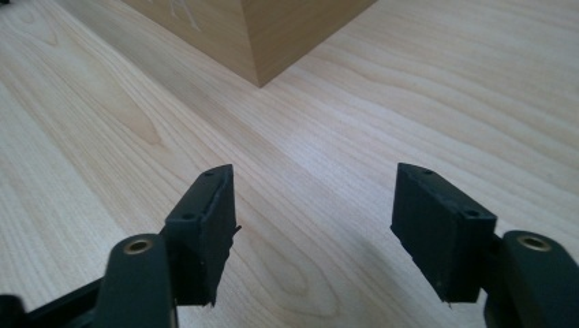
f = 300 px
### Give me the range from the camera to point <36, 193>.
Approximately 14.7 cm.

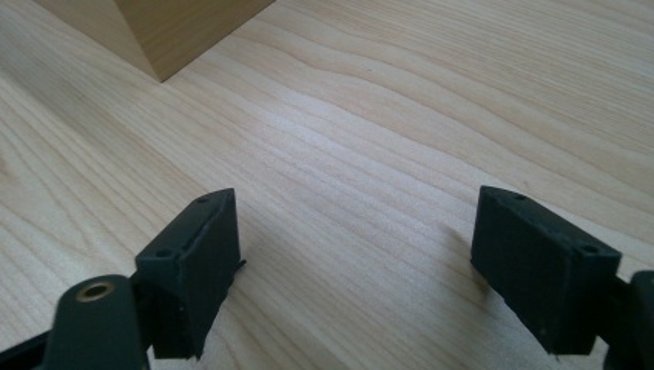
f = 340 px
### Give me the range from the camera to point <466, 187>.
Approximately 11.5 cm.

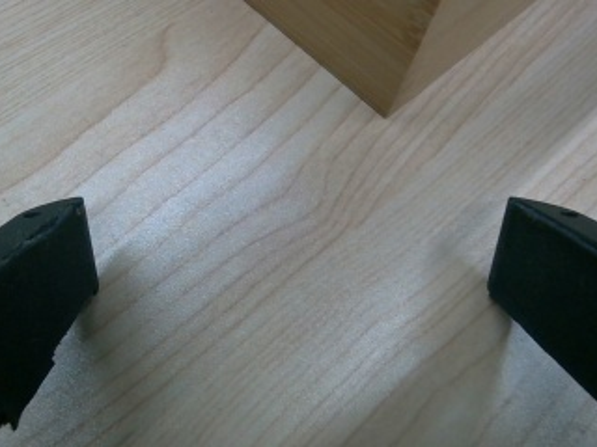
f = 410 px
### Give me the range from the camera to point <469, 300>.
Approximately 10.1 cm.

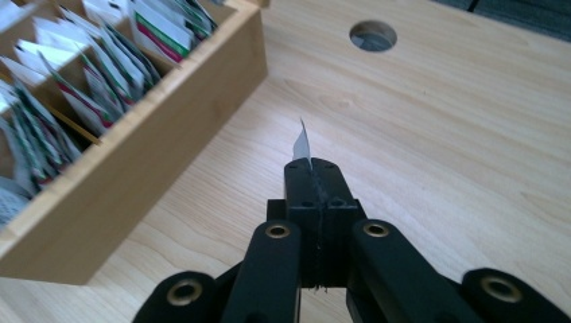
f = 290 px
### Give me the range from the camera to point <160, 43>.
Approximately 20.5 cm.

